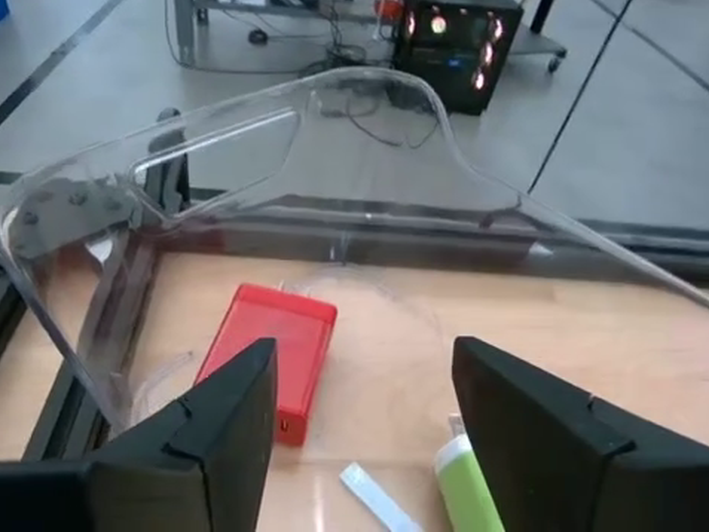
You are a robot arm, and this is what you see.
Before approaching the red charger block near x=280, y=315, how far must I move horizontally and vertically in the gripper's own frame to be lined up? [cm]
It's 3cm to the left and 3cm down in the gripper's frame.
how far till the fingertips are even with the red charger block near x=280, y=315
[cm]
Around 9cm to go.
